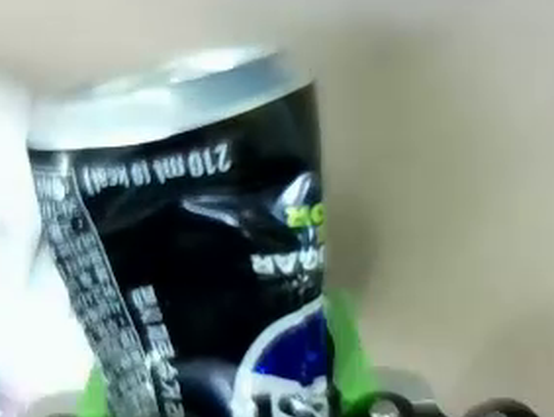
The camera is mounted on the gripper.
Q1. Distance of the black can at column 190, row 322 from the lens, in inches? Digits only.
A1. 4.1

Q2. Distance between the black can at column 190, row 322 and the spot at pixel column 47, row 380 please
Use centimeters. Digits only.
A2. 13.7

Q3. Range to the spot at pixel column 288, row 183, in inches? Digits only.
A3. 4.0

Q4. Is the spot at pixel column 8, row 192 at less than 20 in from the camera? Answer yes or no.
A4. Yes.

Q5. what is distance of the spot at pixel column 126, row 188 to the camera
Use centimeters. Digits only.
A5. 9.8

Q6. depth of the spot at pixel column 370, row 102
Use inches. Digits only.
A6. 10.7

